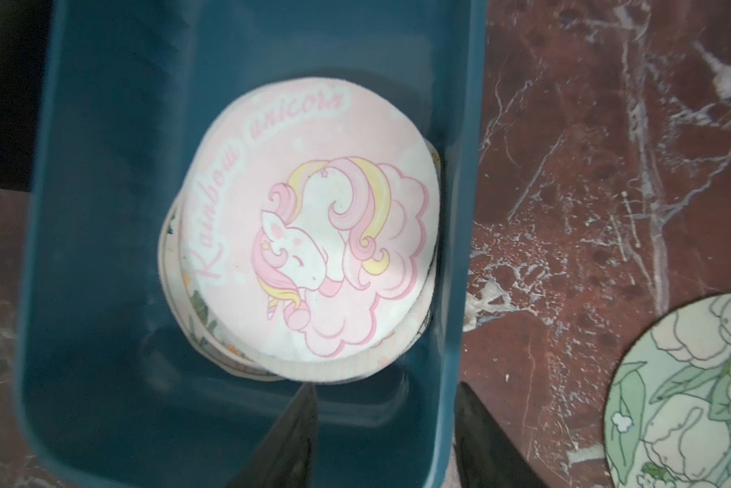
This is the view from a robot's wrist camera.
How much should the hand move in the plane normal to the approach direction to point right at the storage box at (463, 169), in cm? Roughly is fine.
It's 4 cm right and 6 cm up in the gripper's frame.
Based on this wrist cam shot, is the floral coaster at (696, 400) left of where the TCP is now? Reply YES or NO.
NO
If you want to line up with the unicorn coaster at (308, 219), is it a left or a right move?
Left, I think.
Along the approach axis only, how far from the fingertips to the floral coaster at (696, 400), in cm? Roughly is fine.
5 cm in the pointing direction.
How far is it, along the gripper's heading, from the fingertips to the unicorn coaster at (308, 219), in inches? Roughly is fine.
Looks like 4 in.
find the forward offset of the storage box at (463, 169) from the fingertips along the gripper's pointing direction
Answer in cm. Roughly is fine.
Approx. 7 cm.
